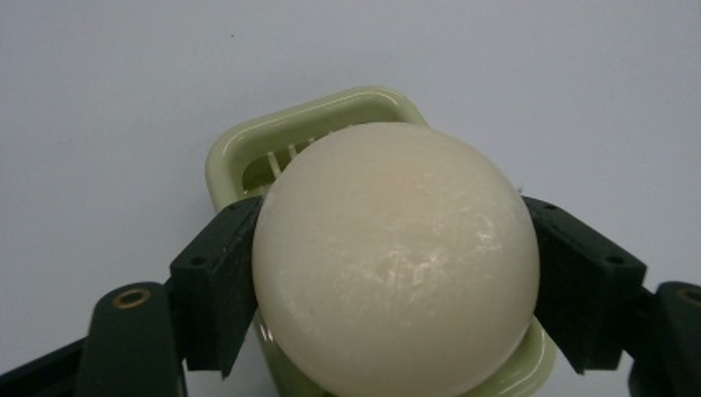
Estimate the distance that separates the soap dish near [250, 153] and point [462, 330]. (in millimeters)
Answer:
101 millimeters
Checking: how far is point [275, 318] from my camera right now? (in millimeters)
Answer:
71 millimeters
For this photo, is the soap dish near [250, 153] or point [437, 290] closer to the camera?
Answer:
Point [437, 290]
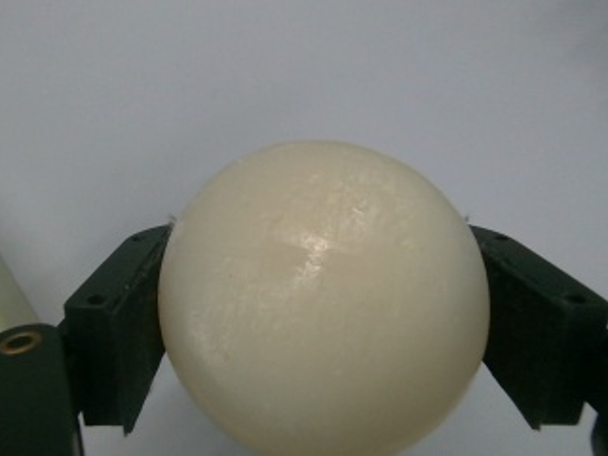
Estimate the distance that separates point [341, 415] and the cream-white egg-shaped ball near [323, 303]. (in millimeters)
Answer:
18 millimeters
Checking: how far is the cream-white egg-shaped ball near [323, 303] from my camera right now? (in millimeters)
Answer:
69 millimeters
For this photo, is point [306, 293] or point [21, 156] closer to the camera?
Answer:
Point [306, 293]
